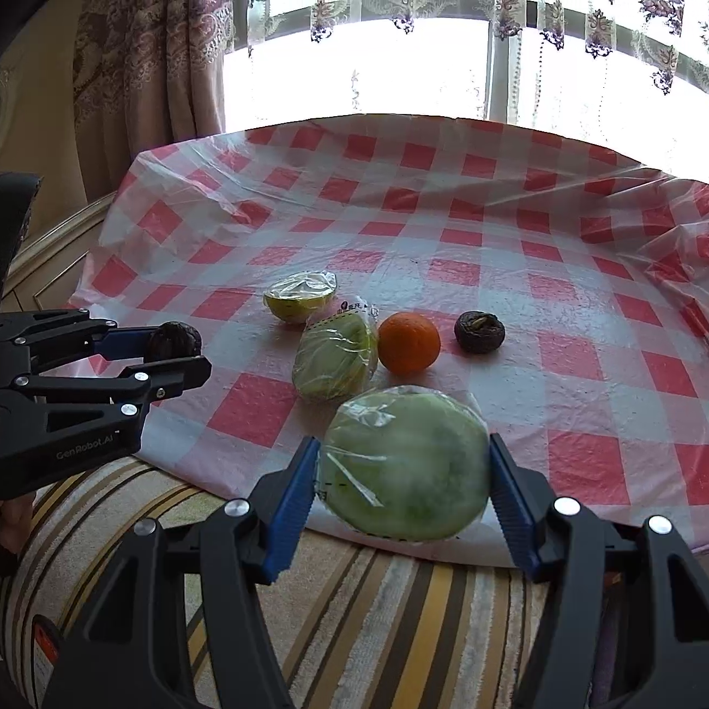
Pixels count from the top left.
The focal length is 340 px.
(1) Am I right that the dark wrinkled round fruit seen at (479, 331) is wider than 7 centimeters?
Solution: no
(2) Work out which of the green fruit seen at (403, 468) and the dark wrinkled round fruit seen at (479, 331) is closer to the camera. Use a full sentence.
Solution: The green fruit seen at (403, 468) and the dark wrinkled round fruit seen at (479, 331) differ in depth, and the closer of them is the green fruit.
